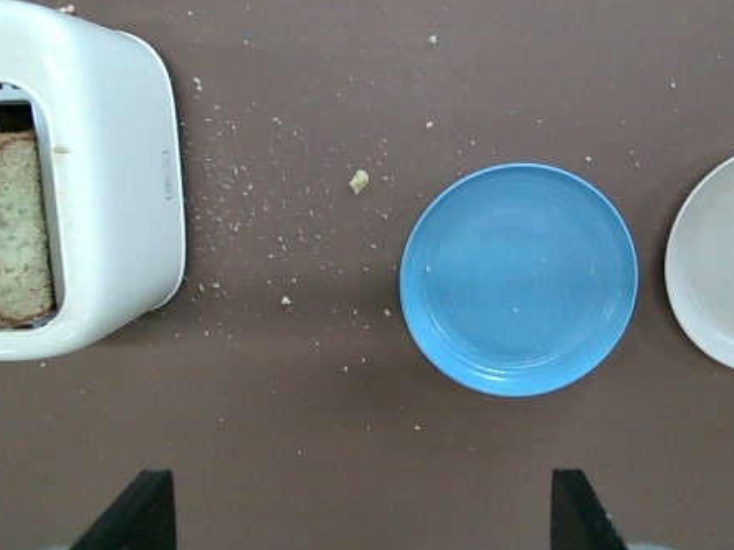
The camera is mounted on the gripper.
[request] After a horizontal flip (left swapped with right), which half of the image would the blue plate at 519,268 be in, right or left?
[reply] Left
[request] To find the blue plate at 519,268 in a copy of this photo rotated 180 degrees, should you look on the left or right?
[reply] Left
